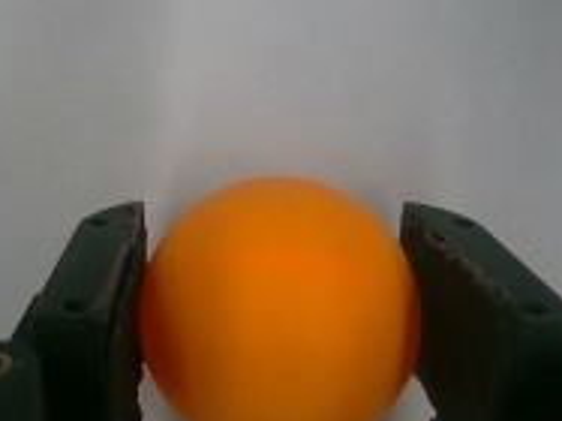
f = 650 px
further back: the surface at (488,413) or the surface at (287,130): The surface at (287,130).
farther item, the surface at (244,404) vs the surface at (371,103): The surface at (371,103).
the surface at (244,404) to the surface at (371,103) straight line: 67mm.
